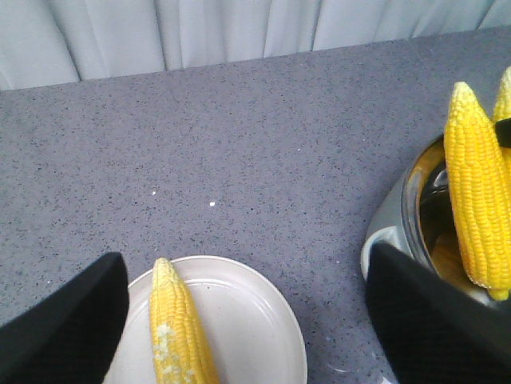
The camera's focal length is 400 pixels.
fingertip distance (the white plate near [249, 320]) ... 29.3 cm
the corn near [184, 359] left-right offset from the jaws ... left 4.8 cm
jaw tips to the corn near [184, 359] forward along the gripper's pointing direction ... 15.2 cm
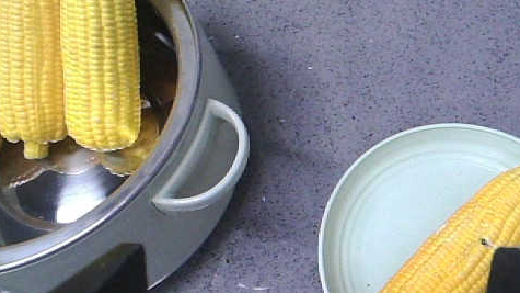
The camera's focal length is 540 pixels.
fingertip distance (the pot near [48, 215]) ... 35.1 cm
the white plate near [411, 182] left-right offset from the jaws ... right 7.1 cm
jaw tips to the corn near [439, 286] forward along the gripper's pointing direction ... 18.6 cm
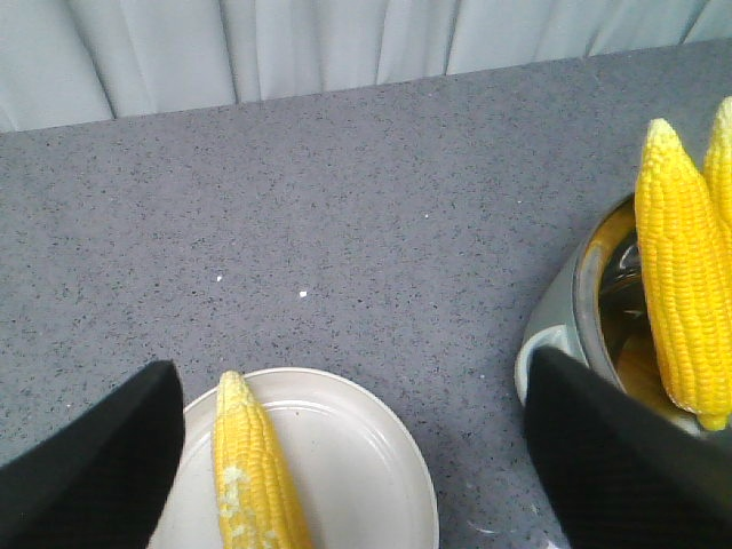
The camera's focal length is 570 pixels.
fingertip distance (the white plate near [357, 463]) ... 29.3 cm
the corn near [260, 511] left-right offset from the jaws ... left 5.0 cm
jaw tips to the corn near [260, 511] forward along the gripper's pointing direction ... 15.4 cm
